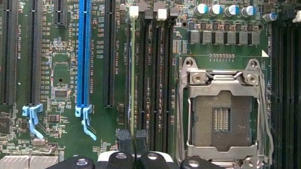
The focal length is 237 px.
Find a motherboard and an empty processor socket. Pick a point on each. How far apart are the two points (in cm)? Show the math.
Motherboard: at (61, 65), depth ~ 19.8 cm
Empty processor socket: at (222, 116), depth ~ 19.9 cm
Difference across the image ~ 14.3 cm
Depth difference = 19.9 - 19.8 = 0.1 cm
Distance = sqrt(difference across the image**2 + depth difference**2) = sqrt(14.3**2 + 0.1**2) = 14.3 cm
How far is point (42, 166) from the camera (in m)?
0.19
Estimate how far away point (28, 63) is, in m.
0.20
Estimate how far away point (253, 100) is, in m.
0.20
